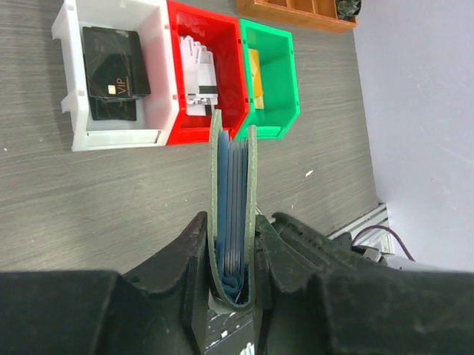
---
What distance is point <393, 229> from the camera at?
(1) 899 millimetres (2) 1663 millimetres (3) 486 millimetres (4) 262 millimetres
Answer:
1
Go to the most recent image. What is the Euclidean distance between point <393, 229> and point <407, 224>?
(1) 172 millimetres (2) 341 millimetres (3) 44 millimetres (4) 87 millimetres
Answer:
3
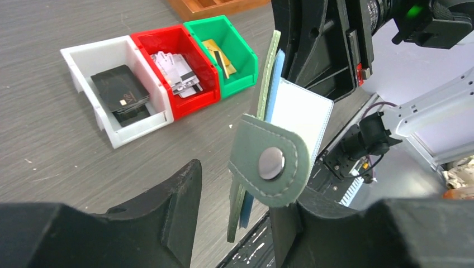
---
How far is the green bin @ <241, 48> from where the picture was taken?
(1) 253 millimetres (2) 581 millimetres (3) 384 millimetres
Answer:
2
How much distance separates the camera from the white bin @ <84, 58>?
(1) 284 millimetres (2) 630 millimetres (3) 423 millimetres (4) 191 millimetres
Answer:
3
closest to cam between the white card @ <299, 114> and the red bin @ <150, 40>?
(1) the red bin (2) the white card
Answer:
2
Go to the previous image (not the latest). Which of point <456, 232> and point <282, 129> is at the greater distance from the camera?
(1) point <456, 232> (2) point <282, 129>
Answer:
1
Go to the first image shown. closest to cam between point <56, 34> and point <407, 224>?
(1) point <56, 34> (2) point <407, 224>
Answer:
1
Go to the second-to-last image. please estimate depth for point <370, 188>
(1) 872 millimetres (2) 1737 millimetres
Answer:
1
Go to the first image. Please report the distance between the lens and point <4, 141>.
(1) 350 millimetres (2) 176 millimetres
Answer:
1
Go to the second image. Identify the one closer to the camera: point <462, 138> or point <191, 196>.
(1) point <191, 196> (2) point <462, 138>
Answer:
1
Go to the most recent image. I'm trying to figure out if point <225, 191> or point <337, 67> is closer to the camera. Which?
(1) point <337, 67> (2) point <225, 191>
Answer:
1
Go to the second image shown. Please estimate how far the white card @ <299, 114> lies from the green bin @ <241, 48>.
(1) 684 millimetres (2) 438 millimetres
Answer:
2
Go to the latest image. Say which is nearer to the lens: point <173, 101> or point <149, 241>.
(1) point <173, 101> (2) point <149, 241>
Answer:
2
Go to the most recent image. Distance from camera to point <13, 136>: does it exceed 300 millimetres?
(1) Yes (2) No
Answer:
1
